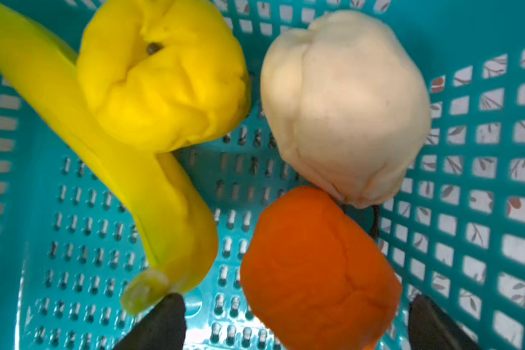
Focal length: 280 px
If the hand keeps moving straight where it points, how far until the fingertips are level with the yellow banana at (147, 180)?
About 50 mm.
Relative to the claw's center line in the wrist camera, how far up or down is the yellow banana at (147, 180)?
17 mm up.
What vertical offset, in the gripper frame, lies between the orange at (321, 287) and the gripper's approach axis?
4 mm up.
how much left or right till im lined up with the orange at (321, 287)
9 mm right.
Operator check: the yellow banana at (147, 180) left or right of TCP?
Left.
